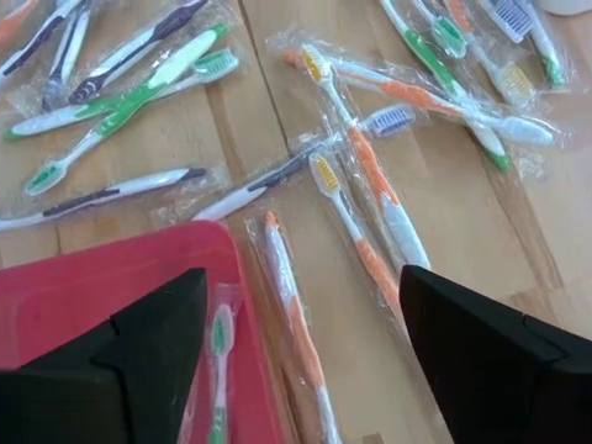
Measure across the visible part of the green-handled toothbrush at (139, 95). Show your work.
Real size ≈ 18.4 cm
Edge pixels: (26, 193), (223, 24)
Size in the image = √((223 − 26)² + (193 − 24)²) = 260 px
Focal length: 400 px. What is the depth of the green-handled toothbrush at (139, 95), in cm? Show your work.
Depth = focal length × real size / size in the image = 400 × 18.4 / 260 = 28.3 cm
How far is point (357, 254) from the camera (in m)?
0.27
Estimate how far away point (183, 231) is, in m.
0.27
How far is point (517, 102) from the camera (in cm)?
26.1
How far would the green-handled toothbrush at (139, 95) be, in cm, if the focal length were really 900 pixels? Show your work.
Depth = focal length × real size / size in the image = 900 × 18.4 / 260 = 63.7 cm
